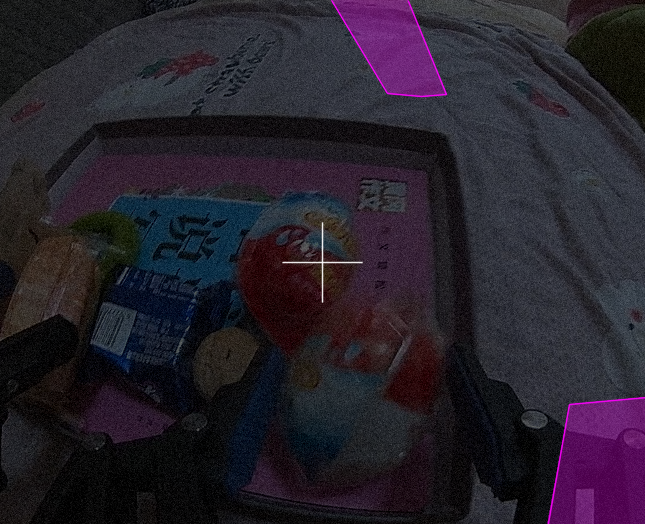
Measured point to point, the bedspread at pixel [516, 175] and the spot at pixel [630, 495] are 0.25 meters apart.
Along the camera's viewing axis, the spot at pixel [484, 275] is 0.19 meters out.
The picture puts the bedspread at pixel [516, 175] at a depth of 0.24 meters.
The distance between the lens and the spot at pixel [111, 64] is 0.43 meters.
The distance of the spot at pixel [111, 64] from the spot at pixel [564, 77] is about 0.67 meters.
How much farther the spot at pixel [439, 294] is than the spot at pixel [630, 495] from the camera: 0.13 meters.
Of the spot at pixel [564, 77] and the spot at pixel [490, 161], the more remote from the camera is the spot at pixel [564, 77].
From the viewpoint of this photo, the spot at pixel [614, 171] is 0.25 meters away.
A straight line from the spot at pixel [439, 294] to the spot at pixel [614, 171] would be 0.24 meters long.
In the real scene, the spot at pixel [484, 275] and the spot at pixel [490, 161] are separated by 0.12 meters, point to point.
